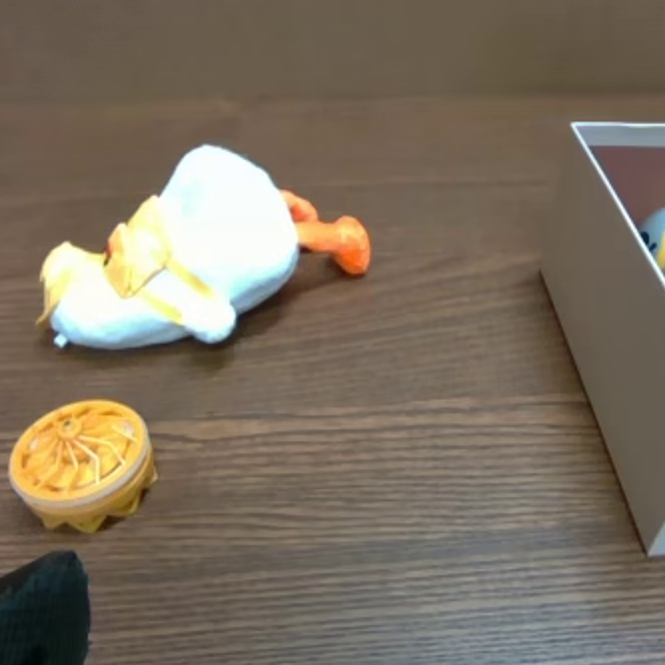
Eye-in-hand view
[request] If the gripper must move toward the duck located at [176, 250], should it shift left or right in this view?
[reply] left
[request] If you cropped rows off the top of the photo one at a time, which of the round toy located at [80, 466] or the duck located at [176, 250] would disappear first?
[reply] the duck
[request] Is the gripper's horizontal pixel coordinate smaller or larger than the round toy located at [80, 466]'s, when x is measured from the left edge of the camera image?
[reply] larger
